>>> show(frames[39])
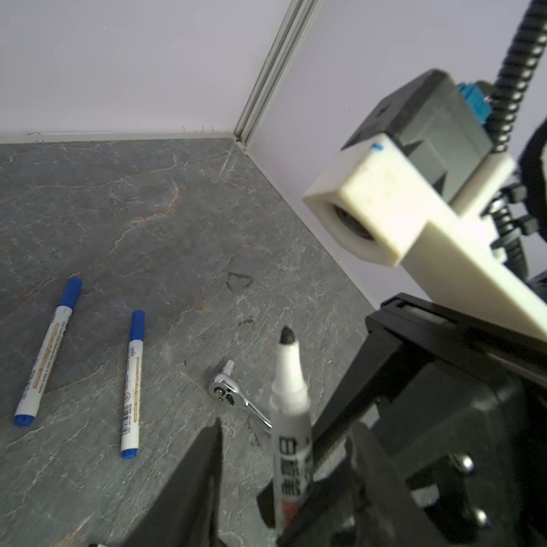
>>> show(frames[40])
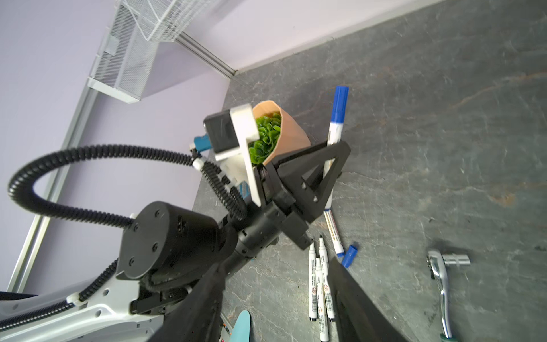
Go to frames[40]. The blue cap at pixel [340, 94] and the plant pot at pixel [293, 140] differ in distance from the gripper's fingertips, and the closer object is the blue cap.
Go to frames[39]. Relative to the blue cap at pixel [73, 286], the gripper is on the right.
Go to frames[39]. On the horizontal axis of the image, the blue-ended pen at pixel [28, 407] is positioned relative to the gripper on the left.
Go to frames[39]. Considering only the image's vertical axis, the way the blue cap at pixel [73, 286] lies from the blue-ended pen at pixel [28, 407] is up.
